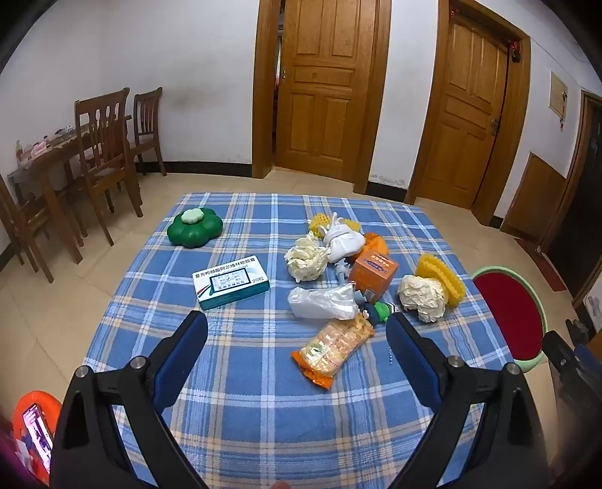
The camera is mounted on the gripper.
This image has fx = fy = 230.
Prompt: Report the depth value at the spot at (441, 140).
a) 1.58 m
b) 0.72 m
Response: a

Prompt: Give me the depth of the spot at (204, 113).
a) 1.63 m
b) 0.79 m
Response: a

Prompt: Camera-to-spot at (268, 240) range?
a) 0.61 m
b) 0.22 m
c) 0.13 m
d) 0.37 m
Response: d

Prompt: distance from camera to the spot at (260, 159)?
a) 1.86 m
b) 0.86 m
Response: a

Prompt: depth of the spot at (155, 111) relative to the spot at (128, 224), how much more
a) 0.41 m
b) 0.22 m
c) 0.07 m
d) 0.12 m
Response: b

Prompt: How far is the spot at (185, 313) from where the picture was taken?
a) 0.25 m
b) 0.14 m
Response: a

